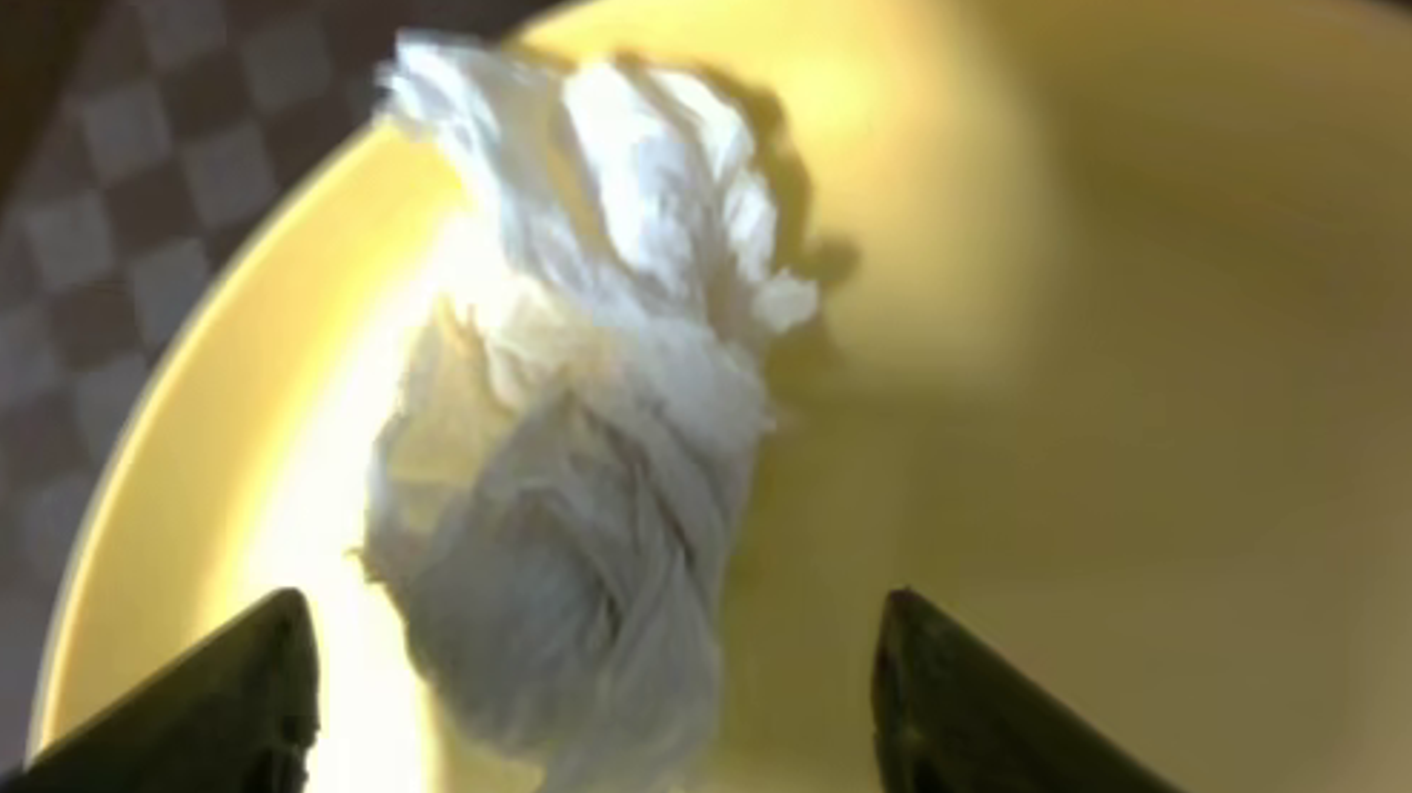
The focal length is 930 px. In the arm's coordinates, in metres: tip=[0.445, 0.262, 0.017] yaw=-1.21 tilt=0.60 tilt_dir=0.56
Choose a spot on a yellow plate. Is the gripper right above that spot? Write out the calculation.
Yellow plate: at (1144, 178)
Going straight down, the gripper lands at: (582, 674)
Error right in the image ≈ 0.062 m
Error up in the image ≈ 0.053 m
Image right, in the arm's axes = (cos(yaw), sin(yaw)) = (cos(-1.21), sin(-1.21)) = (0.353, -0.936)
Image up, in the arm's axes = (-sin(yaw), cos(yaw)) = (0.936, 0.353)
Move = error right × image right + error up × image up = 0.062 × (0.353, -0.936) + 0.053 × (0.936, 0.353) = (0.071, -0.039) m
Target = tip + move = (0.445, 0.262) + (0.071, -0.039) = (0.516, 0.223) m
Distance to move = √(0.071² + (-0.039)²) = 0.081 m
Lined up (within 0.02 m)? 0.081 ≥ 0.02, so no
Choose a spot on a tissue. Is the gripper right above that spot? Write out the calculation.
Tissue: at (571, 436)
Going straight down, the gripper lands at: (582, 674)
Error right in the image ≈ -0.001 m
Error up in the image ≈ 0.024 m
Image right, in the arm's axes = (cos(yaw), sin(yaw)) = (cos(-1.21), sin(-1.21)) = (0.353, -0.936)
Image up, in the arm's axes = (-sin(yaw), cos(yaw)) = (0.936, 0.353)
Move = error right × image right + error up × image up = -0.001 × (0.353, -0.936) + 0.024 × (0.936, 0.353) = (0.022, 0.009) m
Target = tip + move = (0.445, 0.262) + (0.022, 0.009) = (0.467, 0.271) m
Distance to move = √(0.022² + 0.009²) = 0.024 m
Lined up (within 0.02 m)? 0.024 ≥ 0.02, so no
